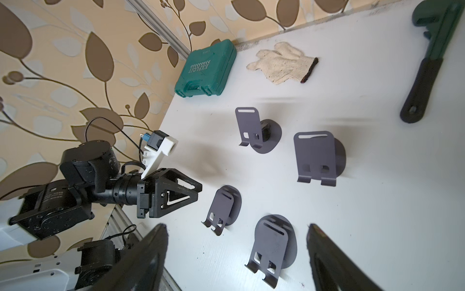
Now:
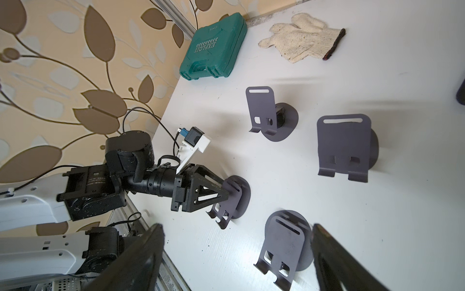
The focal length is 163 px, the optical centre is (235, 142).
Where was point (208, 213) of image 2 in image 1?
[204, 223]
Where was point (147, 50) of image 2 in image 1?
[143, 70]
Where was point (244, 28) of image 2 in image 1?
[234, 53]
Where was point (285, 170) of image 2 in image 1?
[271, 179]
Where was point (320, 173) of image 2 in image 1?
[298, 180]
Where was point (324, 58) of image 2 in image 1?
[301, 81]
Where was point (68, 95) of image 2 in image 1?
[67, 113]
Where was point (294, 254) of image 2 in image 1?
[280, 252]
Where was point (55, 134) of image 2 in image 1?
[52, 151]
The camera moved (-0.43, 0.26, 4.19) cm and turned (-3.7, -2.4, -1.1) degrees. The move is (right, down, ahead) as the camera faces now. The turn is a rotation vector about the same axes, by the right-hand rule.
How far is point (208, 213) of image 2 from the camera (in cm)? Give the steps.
Match in image 1: (204, 223)
Lens distortion: small, but non-square pixels can throw off triangulation
Depth by eye ≈ 37.4 cm
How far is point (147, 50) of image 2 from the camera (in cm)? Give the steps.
Match in image 1: (143, 70)
Lens distortion: small, but non-square pixels can throw off triangulation
Depth by eye ≈ 66.6 cm
